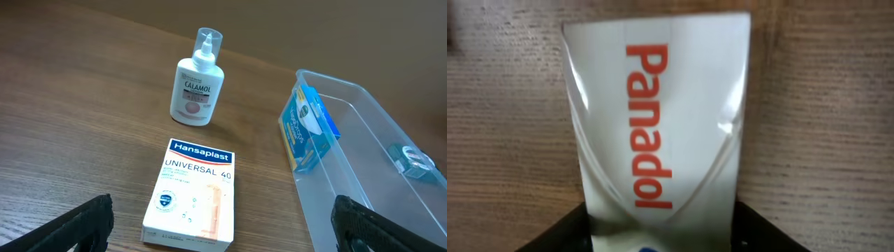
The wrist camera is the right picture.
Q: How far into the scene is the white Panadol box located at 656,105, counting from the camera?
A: about 6.0 centimetres
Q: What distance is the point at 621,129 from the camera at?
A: about 6.3 centimetres
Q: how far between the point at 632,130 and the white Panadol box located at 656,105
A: about 1.0 centimetres
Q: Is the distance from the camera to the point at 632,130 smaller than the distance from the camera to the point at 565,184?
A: yes
